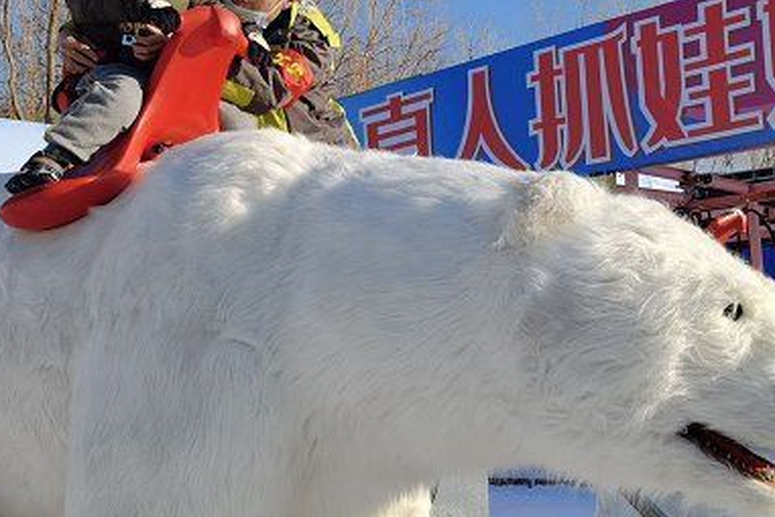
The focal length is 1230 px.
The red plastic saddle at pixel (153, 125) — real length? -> 2.2 feet
